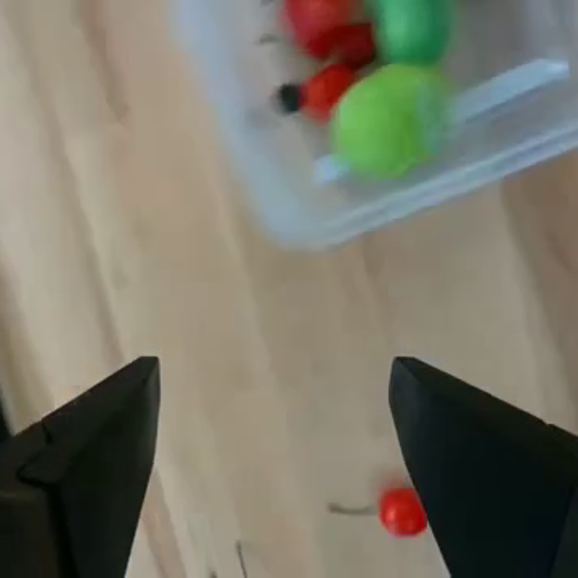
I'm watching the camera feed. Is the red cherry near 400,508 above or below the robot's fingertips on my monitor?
below
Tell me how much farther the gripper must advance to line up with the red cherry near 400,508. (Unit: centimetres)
12.8
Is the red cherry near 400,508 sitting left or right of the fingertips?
right
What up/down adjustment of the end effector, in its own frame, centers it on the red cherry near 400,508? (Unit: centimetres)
15.0 down
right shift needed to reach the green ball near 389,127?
yes
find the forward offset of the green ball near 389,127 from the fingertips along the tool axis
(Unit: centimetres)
12.5
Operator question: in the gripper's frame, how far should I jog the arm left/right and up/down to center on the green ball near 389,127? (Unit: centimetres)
5.1 right / 4.7 up
